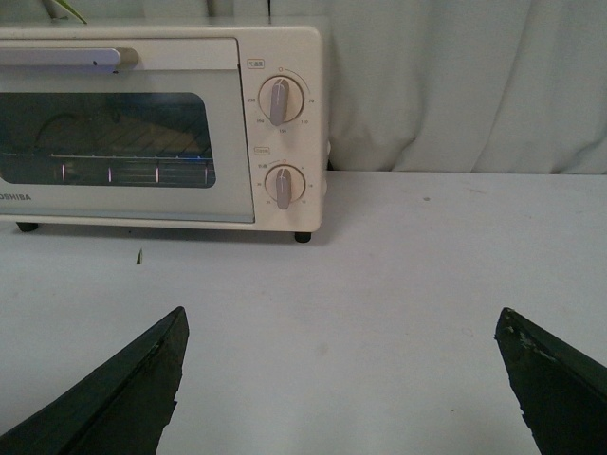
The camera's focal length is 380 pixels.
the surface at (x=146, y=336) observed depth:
8 centimeters
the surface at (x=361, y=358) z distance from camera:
27 centimeters
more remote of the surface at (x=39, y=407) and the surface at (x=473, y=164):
the surface at (x=473, y=164)
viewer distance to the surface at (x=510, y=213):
44 centimeters
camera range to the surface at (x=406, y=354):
27 centimeters
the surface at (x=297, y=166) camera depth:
32 centimeters
